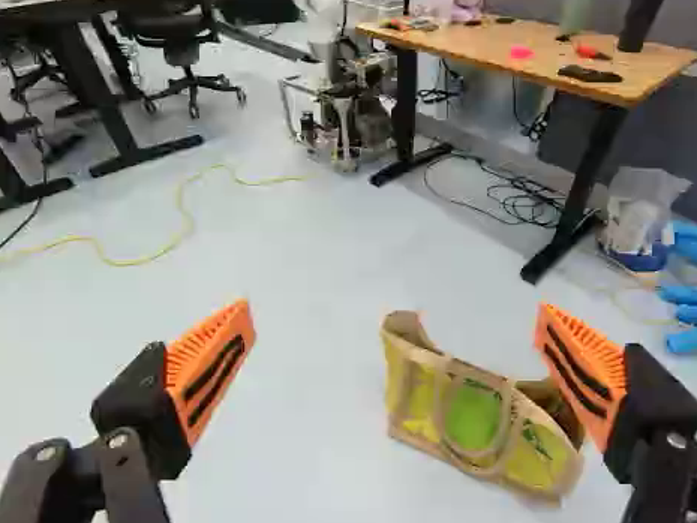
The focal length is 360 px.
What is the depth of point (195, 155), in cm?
207.0
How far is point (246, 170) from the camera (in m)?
1.931
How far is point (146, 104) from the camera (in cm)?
259.0
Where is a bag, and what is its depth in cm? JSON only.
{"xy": [424, 406], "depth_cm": 86.3}
